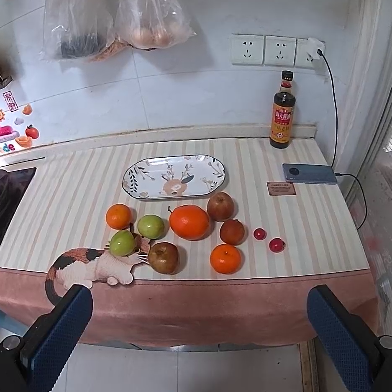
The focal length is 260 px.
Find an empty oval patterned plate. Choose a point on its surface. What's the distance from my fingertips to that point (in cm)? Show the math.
Where the fingertips would meet: at (201, 284), depth ~ 12.9 cm
Empty oval patterned plate: at (175, 176), depth ~ 69.3 cm
Forward = object depth - fingertip depth = 69.3 - 12.9 = 56.4 cm
Right of the fingertips ~ -6.6 cm
Down from the fingertips ~ -13.3 cm
Total distance = sqrt(forward**2 + right**2 + down**2) = sqrt(56.4**2 + (-6.6)**2 + (-13.3)**2) = 58.3 cm
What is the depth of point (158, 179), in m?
0.69
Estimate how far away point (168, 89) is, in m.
0.68
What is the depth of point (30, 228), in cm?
62.7
